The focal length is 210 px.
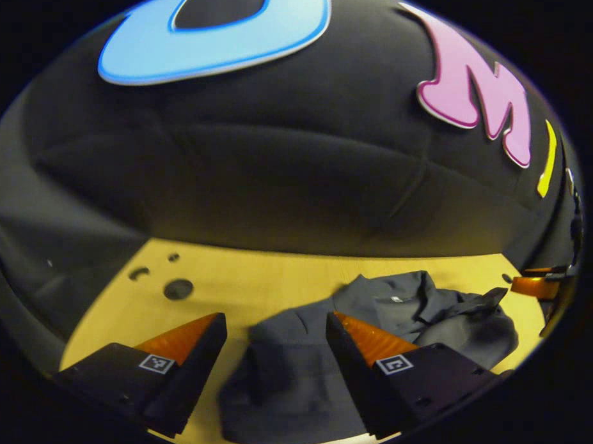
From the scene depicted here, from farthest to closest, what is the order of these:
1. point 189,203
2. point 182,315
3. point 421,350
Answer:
point 189,203
point 182,315
point 421,350

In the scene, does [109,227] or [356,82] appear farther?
[109,227]

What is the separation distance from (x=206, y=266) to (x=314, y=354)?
0.825 feet

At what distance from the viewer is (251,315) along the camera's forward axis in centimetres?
26.3

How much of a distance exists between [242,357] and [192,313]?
0.106 m

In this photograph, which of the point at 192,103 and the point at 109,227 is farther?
the point at 109,227

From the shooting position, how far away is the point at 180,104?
0.558 ft

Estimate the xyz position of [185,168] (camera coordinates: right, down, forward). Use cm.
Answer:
(-14.6, -8.3, 23.5)

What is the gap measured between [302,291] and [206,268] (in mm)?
175

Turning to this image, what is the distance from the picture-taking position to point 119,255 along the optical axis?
338mm

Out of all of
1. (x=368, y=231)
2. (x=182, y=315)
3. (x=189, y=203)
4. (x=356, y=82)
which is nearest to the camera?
(x=356, y=82)

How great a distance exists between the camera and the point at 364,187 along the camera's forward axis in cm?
26.5

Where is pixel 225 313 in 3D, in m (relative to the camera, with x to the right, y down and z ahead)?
(-0.101, 0.152, 0.258)

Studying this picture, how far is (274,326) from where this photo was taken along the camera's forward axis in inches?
9.68

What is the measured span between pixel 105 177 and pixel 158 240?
0.208 metres

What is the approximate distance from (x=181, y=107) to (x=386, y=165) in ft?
0.867

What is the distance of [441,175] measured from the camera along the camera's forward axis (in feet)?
0.800

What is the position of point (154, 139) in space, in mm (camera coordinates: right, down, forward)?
(-179, -124, 198)

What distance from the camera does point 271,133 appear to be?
0.690ft

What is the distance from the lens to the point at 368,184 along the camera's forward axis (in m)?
0.262

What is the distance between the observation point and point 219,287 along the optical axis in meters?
0.300

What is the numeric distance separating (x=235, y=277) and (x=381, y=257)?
11.73 inches

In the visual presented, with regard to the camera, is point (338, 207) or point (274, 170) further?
point (338, 207)
